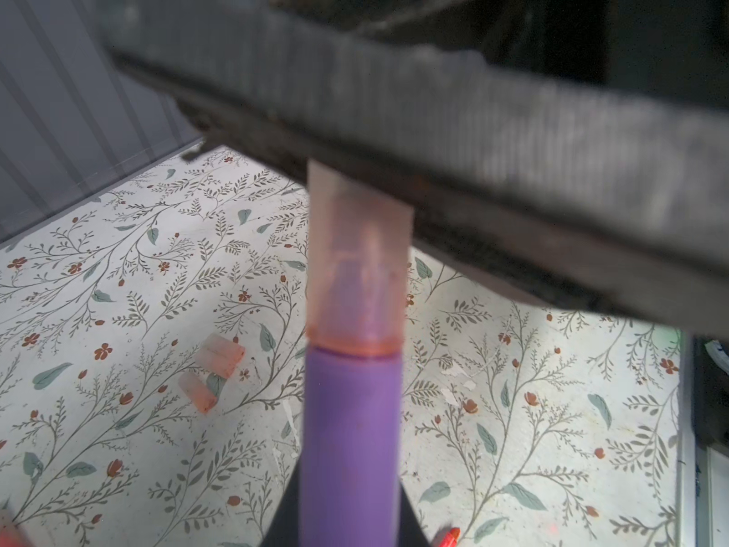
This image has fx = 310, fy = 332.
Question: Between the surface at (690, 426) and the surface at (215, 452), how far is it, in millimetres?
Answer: 402 mm

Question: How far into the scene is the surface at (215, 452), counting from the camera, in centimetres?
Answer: 24.3 cm

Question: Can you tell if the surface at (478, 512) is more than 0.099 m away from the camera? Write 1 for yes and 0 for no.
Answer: 1

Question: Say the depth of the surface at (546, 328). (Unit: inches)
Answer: 13.2 in

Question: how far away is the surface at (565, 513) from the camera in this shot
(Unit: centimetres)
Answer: 23.9 cm

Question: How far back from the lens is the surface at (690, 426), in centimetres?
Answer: 28.4 cm

